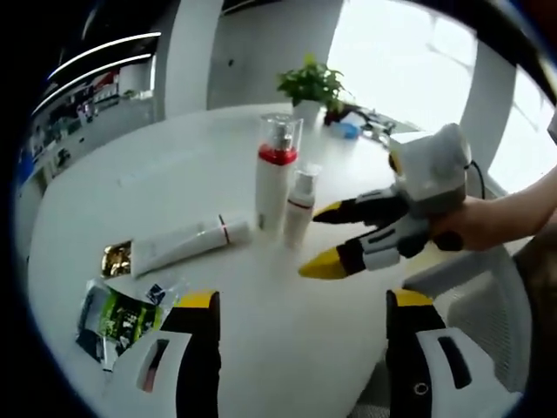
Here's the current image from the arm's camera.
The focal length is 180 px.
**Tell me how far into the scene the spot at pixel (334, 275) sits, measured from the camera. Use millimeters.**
About 150 mm from the camera.

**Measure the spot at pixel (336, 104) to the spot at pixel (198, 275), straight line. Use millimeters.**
I get 952 mm.

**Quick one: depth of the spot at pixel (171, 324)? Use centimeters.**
It's about 6.2 cm away.

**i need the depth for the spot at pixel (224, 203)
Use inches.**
Close to 12.2 in.

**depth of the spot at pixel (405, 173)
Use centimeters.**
Approximately 13.1 cm.

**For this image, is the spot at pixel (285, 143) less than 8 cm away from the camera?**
No

